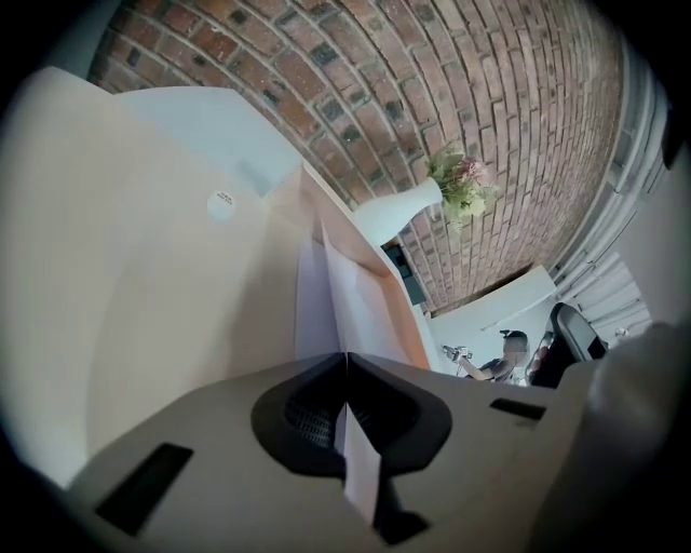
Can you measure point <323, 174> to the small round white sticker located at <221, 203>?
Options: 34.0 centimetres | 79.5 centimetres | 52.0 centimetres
34.0 centimetres
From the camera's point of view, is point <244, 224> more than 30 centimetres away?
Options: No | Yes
No
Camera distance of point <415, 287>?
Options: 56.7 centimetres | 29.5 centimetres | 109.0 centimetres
56.7 centimetres
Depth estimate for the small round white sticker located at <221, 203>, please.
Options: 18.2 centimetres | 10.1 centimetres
10.1 centimetres
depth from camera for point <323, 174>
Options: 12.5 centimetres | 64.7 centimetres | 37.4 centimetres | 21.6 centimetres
37.4 centimetres
